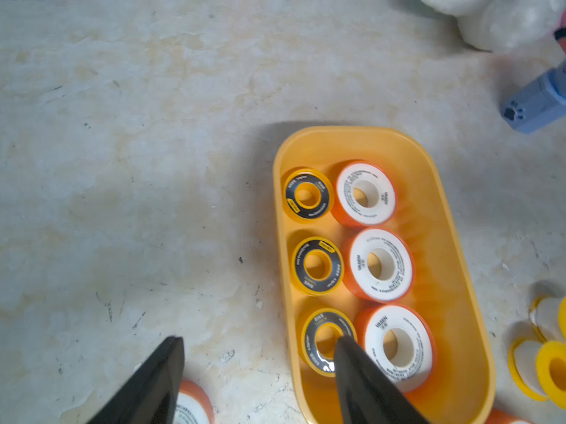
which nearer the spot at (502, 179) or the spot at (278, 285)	The spot at (278, 285).
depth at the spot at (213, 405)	20 cm.
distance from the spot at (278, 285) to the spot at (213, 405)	11 cm.
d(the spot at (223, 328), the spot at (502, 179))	40 cm.
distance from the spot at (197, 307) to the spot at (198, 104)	22 cm.
